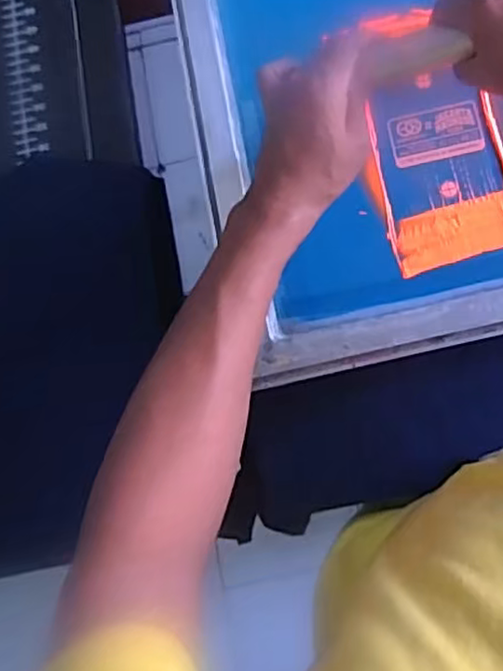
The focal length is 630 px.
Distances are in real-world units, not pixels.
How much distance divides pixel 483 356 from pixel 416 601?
0.267 m

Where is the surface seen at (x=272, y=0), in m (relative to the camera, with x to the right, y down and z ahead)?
(0.018, -0.316, 0.553)

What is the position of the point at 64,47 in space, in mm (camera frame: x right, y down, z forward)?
(-177, -279, 606)

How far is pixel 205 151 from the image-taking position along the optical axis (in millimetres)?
550

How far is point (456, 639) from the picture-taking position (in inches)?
12.06

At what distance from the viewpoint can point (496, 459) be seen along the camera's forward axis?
41.3 centimetres

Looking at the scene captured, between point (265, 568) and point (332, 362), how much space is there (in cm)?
96.7

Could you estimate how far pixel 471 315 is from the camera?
488mm

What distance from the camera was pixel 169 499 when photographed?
39.0 cm

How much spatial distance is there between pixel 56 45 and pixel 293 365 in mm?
382

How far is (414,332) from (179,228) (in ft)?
0.794

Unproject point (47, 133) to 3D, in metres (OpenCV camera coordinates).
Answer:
(-0.191, -0.198, 0.624)

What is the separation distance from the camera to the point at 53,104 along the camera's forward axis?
0.618 metres

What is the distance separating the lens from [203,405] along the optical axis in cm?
39.8

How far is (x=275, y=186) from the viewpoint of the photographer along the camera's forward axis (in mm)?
390

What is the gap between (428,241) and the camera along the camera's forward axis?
0.519m
